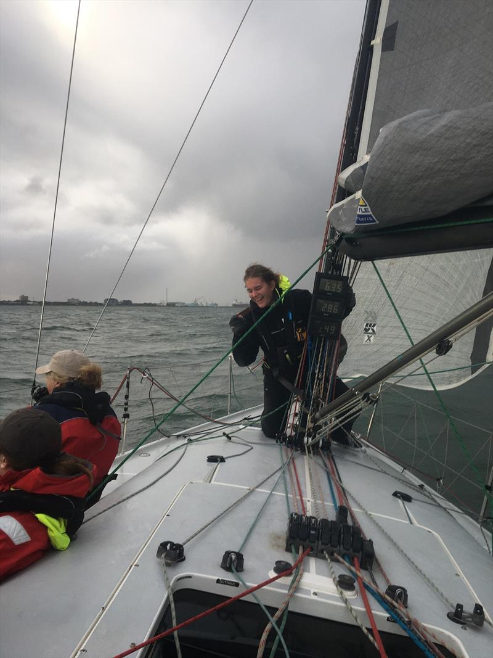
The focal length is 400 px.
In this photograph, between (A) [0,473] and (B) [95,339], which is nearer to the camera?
(A) [0,473]

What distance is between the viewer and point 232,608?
1.12 m

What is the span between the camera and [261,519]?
158cm

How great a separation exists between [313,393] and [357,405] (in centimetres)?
58

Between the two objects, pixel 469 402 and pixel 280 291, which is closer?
pixel 280 291

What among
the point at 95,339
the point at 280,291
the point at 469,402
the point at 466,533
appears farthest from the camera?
the point at 95,339

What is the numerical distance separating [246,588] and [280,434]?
61.2 inches

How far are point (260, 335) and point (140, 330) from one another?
18.5 metres

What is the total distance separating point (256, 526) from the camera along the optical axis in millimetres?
1519

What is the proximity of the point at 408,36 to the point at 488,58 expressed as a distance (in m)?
0.79

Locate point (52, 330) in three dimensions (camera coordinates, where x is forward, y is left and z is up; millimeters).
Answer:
(18328, 8951, -57)

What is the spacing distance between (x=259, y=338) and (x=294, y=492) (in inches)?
40.9

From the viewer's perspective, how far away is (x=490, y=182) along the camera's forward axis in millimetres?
950

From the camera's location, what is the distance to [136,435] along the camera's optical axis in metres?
4.64

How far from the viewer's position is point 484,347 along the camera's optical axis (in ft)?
10.8

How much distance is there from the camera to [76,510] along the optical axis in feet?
4.25

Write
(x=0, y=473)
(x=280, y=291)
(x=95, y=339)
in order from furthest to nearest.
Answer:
(x=95, y=339) > (x=280, y=291) > (x=0, y=473)

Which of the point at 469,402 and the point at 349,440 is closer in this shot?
the point at 349,440

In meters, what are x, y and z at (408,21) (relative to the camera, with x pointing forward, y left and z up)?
(2.15, -0.88, 1.67)

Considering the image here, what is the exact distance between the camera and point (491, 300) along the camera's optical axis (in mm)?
1120

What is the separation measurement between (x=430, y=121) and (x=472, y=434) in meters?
5.67

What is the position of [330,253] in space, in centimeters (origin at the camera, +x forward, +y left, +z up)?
(236, -50, 45)

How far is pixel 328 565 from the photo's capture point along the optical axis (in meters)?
1.29
